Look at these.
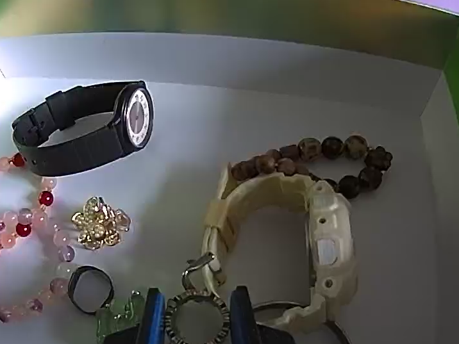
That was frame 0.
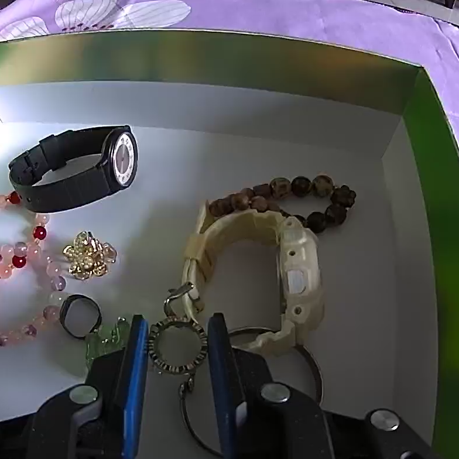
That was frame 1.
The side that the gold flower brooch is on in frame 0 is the left.
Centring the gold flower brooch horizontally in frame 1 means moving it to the right.
